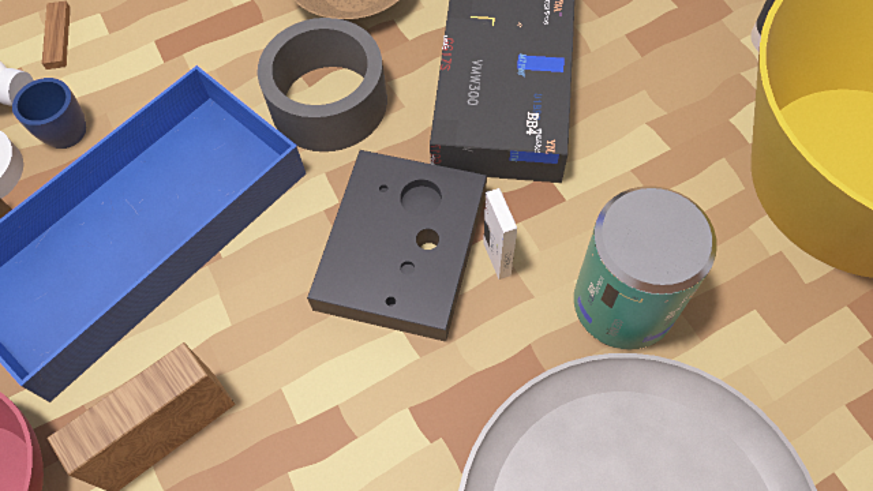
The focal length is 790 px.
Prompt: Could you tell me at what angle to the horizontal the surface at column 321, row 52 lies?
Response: 90°

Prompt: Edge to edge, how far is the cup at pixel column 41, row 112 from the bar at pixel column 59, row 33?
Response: 49mm

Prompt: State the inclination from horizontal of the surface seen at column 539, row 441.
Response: 0°

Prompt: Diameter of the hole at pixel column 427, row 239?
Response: 17mm

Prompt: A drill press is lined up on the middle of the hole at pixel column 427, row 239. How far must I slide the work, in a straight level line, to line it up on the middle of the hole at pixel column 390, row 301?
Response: 55mm

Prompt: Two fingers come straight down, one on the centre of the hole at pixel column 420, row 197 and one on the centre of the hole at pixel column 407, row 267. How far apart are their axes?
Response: 59mm

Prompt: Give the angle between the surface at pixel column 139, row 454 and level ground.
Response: 90°

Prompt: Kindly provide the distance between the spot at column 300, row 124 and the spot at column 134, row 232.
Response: 154mm

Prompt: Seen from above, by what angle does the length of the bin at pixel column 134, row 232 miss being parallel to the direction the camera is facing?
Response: 46°

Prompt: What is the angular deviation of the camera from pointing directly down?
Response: 26°

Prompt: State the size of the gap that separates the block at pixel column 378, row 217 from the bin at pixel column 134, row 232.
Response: 42mm

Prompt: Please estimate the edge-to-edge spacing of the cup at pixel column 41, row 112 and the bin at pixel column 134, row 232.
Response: 42mm

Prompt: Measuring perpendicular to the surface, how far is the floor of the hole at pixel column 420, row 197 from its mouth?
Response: 10mm

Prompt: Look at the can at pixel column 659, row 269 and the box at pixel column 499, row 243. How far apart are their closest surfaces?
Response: 48mm

